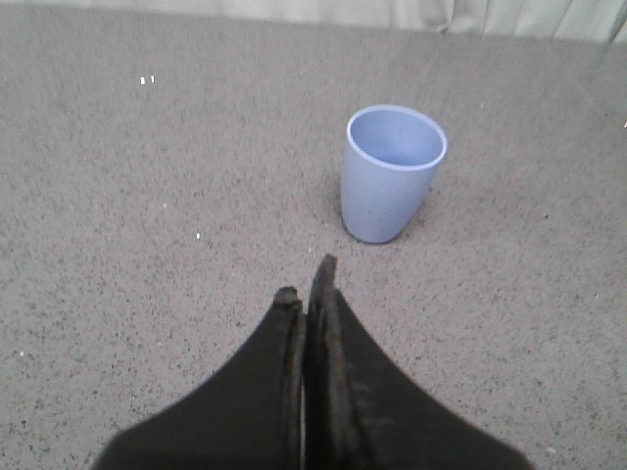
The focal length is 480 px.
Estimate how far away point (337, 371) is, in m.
0.08
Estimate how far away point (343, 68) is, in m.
0.64
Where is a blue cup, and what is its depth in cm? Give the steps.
Location: (395, 151)
Opposite edges: (384, 242), (401, 106)
Size in the image = √((401 - 384)² + (242 - 106)²) = 137 px
Actual size ≈ 11.9 cm
Depth = focal length · actual size / size in the image = 480 · 11.9 / 137 = 41.7 cm
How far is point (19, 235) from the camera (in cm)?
40.1
